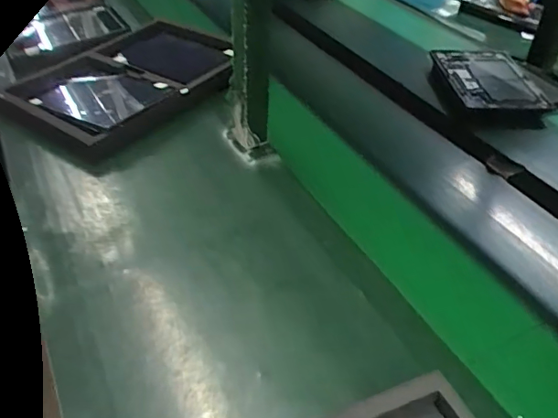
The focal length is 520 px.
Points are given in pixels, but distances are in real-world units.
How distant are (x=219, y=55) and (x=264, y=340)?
0.525 meters

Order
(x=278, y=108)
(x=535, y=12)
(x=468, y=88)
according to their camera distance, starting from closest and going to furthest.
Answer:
(x=278, y=108), (x=468, y=88), (x=535, y=12)

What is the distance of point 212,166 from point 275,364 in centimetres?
31.8

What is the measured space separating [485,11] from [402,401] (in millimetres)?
1050

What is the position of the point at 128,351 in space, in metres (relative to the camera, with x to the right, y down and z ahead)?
(-0.154, 0.146, 0.535)

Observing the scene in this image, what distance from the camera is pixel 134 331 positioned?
553 millimetres

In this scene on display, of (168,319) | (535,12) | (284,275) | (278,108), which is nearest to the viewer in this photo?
(168,319)

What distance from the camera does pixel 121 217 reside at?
66.3 cm

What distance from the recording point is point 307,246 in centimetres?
67.9

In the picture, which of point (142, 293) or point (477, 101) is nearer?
point (142, 293)

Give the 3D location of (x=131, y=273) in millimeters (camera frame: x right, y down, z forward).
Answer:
(-174, 75, 615)

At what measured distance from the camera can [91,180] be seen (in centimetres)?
69.7

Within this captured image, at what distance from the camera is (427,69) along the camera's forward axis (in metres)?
1.036

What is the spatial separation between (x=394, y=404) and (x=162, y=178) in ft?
1.404

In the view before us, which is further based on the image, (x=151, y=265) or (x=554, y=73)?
(x=554, y=73)

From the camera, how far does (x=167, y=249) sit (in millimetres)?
650

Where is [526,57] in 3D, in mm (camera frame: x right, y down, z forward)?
(510, -313, 1090)

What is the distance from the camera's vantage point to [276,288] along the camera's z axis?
25.04 inches

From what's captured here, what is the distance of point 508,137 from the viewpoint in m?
0.905

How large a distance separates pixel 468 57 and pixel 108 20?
704mm

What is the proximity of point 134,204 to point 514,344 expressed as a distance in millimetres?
490

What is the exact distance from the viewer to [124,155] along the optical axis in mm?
730

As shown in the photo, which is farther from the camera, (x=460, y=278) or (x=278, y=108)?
(x=278, y=108)
